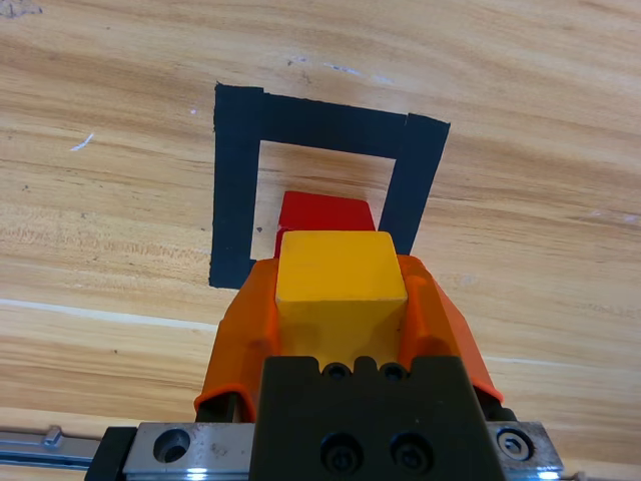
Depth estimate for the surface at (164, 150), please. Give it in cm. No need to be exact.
18 cm or so.

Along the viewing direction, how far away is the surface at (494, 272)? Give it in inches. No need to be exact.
The camera is 8 in from the surface at (494, 272).

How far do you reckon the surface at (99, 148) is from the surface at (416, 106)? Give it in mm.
About 142 mm.

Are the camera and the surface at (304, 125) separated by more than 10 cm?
Yep

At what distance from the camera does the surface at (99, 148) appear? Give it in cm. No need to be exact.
Around 18 cm.

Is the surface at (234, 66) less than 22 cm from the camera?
Yep

